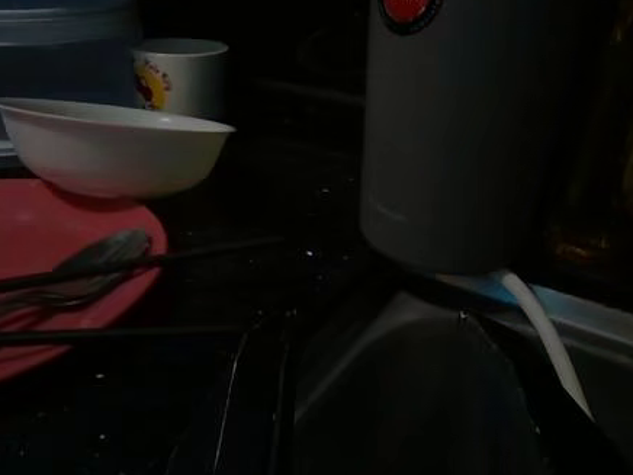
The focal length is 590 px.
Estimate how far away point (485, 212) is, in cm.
33.3
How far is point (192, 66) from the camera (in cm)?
48.4
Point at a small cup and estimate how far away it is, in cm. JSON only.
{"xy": [179, 74], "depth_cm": 48.4}
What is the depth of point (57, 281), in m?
0.307
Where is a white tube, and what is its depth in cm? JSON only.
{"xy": [558, 346], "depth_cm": 34.0}
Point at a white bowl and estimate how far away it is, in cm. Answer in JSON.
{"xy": [111, 147], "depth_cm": 34.4}
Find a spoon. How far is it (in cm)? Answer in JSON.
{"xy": [86, 256], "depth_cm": 33.1}
